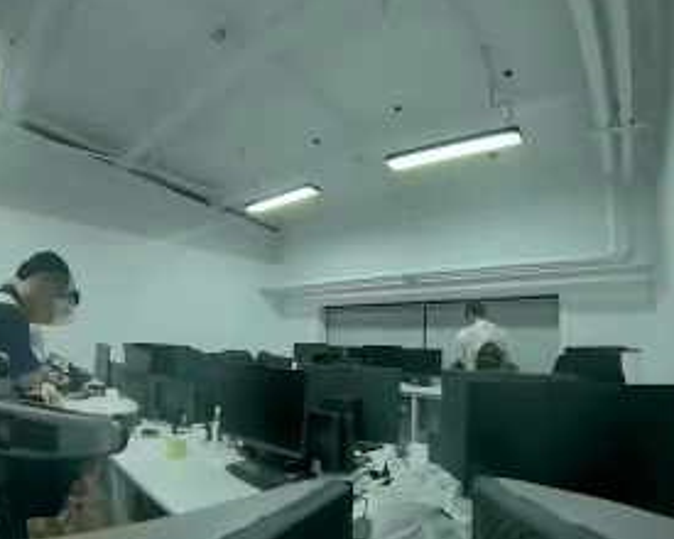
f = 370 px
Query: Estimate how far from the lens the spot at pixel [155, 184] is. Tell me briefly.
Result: I'd say 15.6 feet.
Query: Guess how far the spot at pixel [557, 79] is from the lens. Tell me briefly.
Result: Depth: 8.2 feet.
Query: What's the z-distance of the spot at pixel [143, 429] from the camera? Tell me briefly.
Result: 6.4 feet from the camera.
